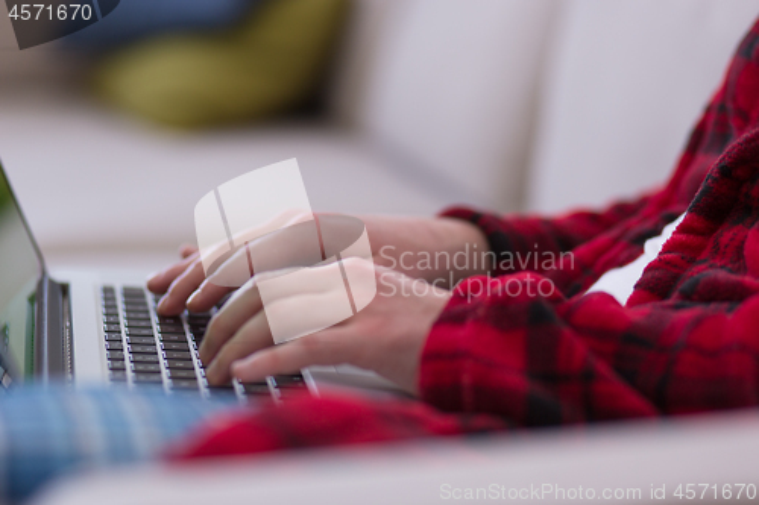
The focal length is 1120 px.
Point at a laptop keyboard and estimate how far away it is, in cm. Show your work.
Position in the image: (169, 349)
Opposite edges: (103, 320), (308, 392)
Span in the image = √((308 - 103)² + (392 - 320)²) = 217 px
True span ≈ 15.0 cm
Distance = focal length · true span / span in the image = 1120 · 15.0 / 217 = 77.4 cm
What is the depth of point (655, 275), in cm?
76.0
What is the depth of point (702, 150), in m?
0.935
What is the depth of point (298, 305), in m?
0.686
